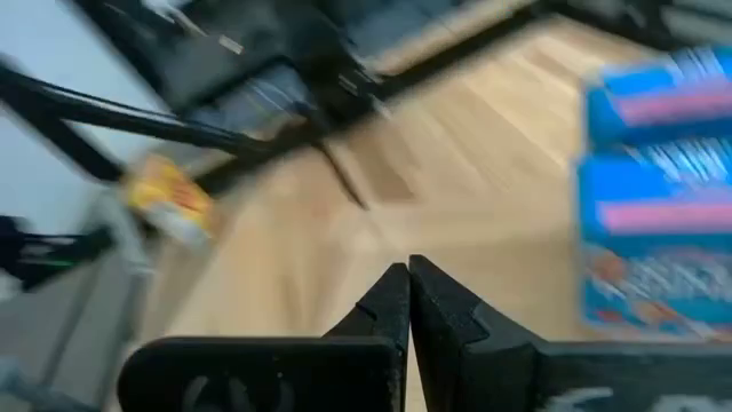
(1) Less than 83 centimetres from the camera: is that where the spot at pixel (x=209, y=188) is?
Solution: yep
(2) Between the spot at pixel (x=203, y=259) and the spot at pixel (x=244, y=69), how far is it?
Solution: approximately 50.9 centimetres
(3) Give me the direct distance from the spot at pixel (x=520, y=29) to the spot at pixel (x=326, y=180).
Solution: approximately 40.3 centimetres
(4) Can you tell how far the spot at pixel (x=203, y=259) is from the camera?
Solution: approximately 50.9 centimetres
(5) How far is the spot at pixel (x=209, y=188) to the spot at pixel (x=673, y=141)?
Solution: approximately 60.5 centimetres
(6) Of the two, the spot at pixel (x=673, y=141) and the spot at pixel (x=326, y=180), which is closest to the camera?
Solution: the spot at pixel (x=673, y=141)
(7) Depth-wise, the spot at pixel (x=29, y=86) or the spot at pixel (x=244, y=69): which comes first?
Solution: the spot at pixel (x=29, y=86)
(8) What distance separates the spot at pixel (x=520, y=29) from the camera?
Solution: approximately 60.3 centimetres
